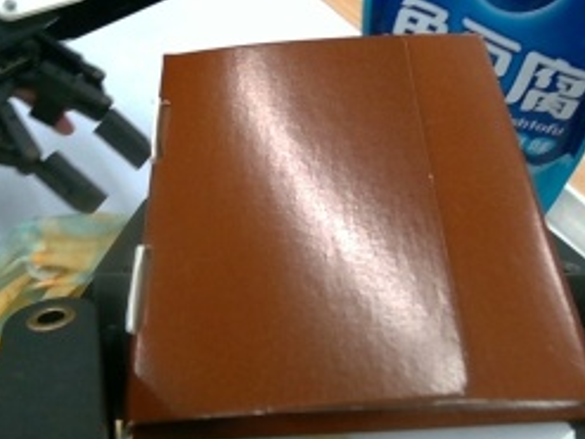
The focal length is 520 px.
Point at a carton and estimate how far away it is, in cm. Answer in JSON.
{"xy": [328, 219], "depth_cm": 7.8}
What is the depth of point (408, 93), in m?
0.090
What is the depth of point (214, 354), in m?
0.068
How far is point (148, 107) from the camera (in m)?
0.499
